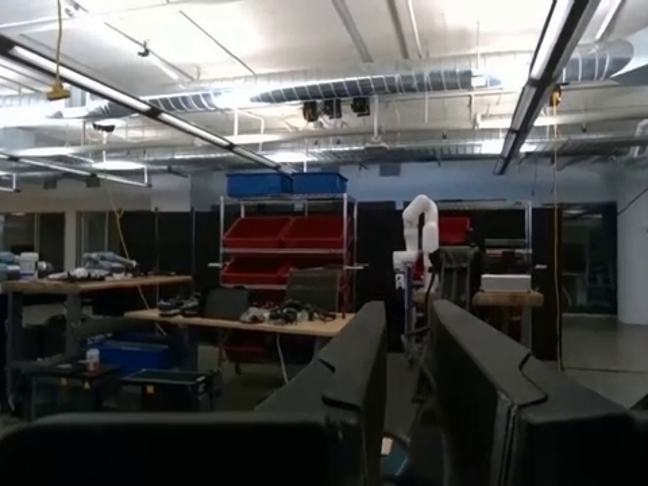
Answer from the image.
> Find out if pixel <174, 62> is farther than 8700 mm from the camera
No.
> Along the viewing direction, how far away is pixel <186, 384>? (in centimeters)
243.6 cm or so.
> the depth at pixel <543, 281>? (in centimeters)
Around 392.2 cm.
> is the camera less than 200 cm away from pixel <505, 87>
No.
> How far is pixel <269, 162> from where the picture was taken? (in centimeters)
Around 518.2 cm.
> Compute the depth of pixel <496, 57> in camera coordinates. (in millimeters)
That's 3353 mm.
